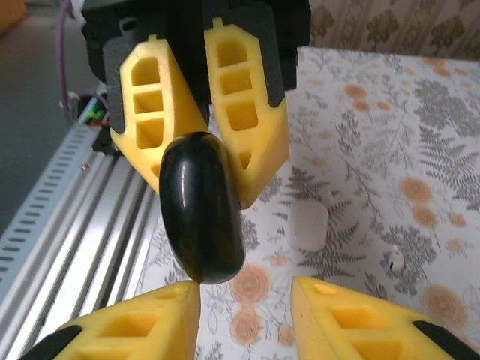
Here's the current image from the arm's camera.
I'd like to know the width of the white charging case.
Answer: 44 millimeters
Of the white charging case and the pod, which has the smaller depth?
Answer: the pod
